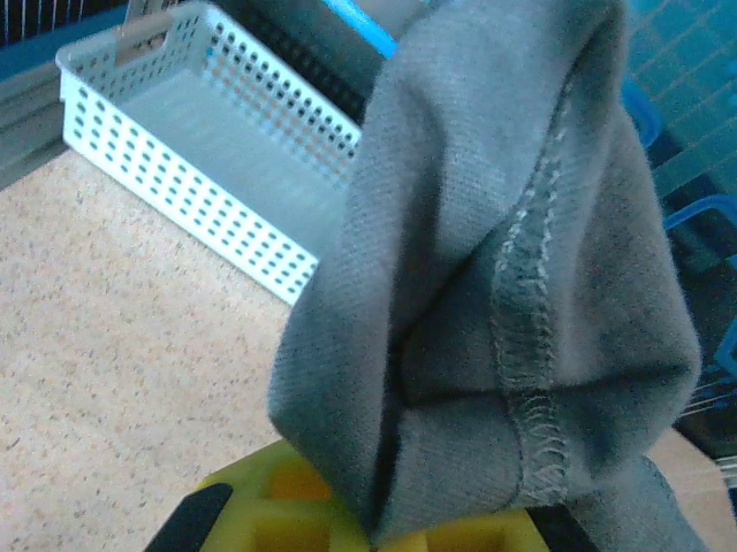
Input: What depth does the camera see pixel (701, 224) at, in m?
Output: 0.560 m
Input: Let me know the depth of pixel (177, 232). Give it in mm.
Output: 410 mm
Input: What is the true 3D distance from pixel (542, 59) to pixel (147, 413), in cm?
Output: 34.8 cm
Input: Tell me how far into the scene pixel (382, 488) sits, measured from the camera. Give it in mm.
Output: 58 mm
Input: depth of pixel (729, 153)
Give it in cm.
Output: 49.9 cm
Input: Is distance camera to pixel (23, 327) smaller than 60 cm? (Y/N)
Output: Y
